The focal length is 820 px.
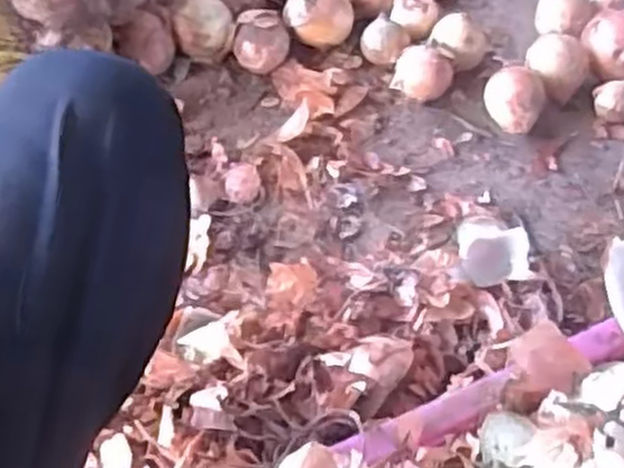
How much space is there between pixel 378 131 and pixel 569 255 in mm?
245

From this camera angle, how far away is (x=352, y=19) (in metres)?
0.94

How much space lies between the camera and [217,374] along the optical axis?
2.250ft

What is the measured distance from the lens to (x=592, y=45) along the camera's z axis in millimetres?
861

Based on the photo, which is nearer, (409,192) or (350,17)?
(409,192)

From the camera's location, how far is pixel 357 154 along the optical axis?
85.0 centimetres

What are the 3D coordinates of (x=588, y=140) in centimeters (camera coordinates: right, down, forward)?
(30.4, -10.2, 87.2)

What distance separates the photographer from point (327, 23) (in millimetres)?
915

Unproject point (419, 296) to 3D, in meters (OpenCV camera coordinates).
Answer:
(0.096, 0.056, 0.725)

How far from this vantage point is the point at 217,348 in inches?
26.83

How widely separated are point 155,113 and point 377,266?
0.38 metres

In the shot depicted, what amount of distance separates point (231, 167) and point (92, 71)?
42.2cm

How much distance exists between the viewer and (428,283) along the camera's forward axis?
0.73 m

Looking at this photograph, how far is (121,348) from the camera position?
19.36 inches

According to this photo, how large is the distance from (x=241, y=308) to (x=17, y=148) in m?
0.33

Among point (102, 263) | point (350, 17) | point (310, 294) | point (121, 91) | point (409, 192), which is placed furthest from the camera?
point (350, 17)

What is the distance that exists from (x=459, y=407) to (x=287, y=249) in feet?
1.35

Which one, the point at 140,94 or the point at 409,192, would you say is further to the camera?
the point at 409,192

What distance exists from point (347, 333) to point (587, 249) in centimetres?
27.4

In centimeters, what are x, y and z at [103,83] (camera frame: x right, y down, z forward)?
(-10.6, -7.7, 43.0)

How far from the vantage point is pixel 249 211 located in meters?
0.83

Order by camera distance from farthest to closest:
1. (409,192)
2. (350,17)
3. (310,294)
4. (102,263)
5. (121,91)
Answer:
(350,17)
(409,192)
(310,294)
(102,263)
(121,91)

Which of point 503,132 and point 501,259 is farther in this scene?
point 503,132
